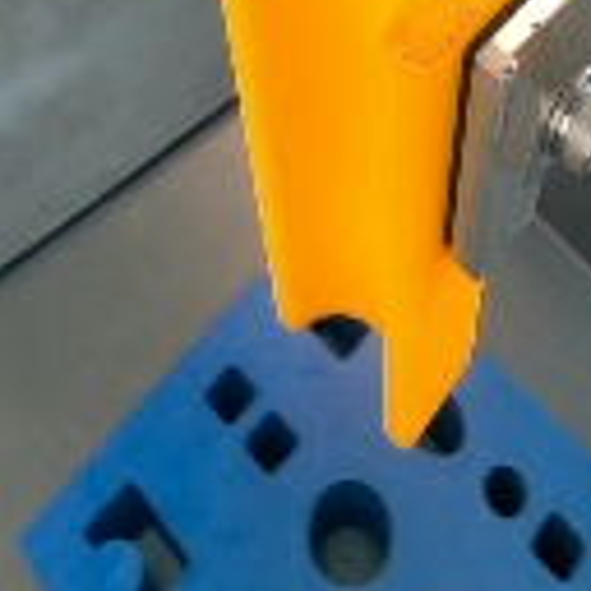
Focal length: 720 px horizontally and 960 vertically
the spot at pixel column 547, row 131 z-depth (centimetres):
10.8
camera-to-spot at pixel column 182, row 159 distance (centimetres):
54.7
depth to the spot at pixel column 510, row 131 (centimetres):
10.8
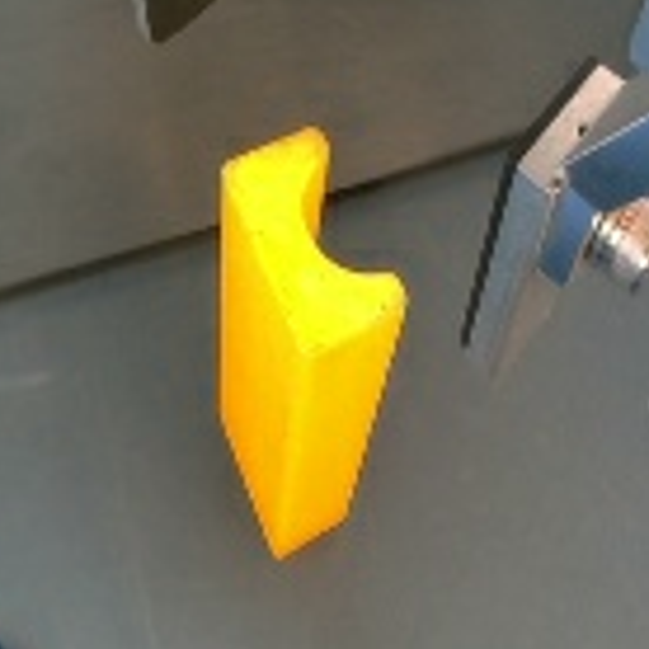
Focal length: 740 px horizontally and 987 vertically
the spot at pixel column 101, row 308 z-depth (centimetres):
27.9
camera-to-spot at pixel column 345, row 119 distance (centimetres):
30.2
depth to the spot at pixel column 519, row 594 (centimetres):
25.5
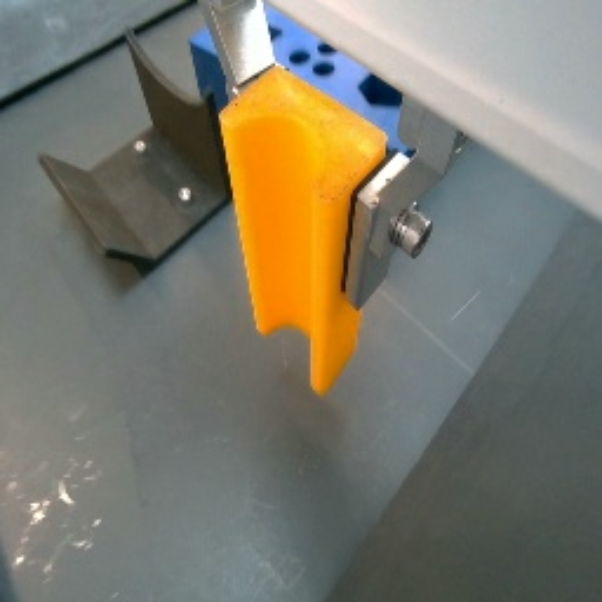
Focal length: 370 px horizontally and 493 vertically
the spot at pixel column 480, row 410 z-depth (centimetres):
19.0
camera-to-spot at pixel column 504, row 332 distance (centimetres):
22.4
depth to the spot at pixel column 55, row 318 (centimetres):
26.5
